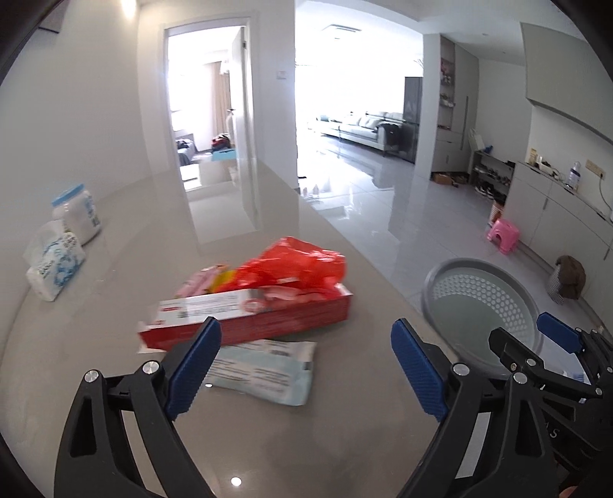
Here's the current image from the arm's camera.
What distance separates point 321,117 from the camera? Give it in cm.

Approx. 562.2 cm

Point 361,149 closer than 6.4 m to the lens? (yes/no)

Yes

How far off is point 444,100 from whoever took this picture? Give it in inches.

Approx. 94.2 in

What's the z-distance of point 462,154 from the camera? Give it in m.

Approx. 3.031 m

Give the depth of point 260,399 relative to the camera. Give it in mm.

Approx. 194 mm

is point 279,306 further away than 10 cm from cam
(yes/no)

Yes

